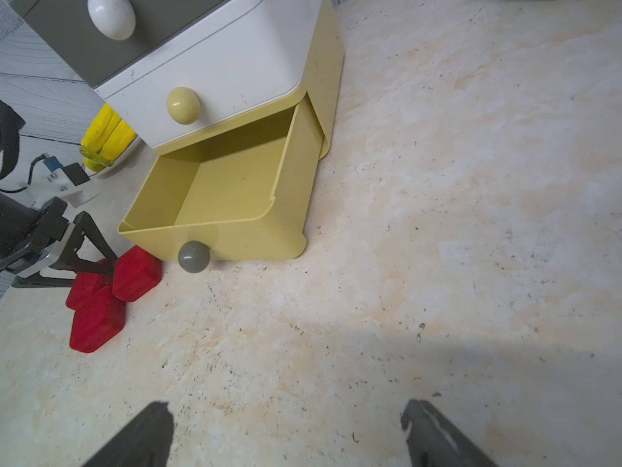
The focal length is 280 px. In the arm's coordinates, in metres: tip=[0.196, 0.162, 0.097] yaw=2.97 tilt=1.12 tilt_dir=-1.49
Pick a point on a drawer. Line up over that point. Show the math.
Drawer: pixel (248, 76)
Where the gripper would land: (362, 425)
Error right in the image: about -0.040 m
Error up in the image: about 0.230 m
Image right, in the arm's axes = (cos(yaw), sin(yaw)) = (cos(2.97), sin(2.97)) = (-0.985, 0.171)
Image up, in the arm's axes = (-sin(yaw), cos(yaw)) = (-0.171, -0.985)
Move = error right * image right + error up * image up = -0.040 * (-0.985, 0.171) + 0.230 * (-0.171, -0.985) = (0.000, -0.233) m
Goal = tip + move = (0.196, 0.162) + (0.000, -0.233) = (0.196, -0.071) m
Distance to move = sqrt(0.000^2 + (-0.233)^2) = 0.233 m
Lined up to begin with (within 0.02 m)? 0.233 >= 0.02, so no
